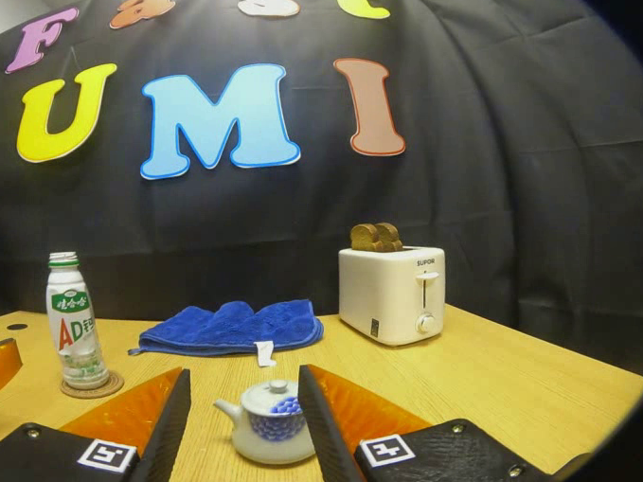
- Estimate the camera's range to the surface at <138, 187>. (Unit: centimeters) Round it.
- 61 centimeters
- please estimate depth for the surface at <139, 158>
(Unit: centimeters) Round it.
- 60 centimeters
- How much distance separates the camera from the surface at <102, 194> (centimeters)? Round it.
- 58 centimeters
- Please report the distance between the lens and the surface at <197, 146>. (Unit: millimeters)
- 640 millimeters
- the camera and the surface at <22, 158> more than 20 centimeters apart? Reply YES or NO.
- YES
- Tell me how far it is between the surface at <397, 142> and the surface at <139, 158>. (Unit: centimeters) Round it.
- 67 centimeters
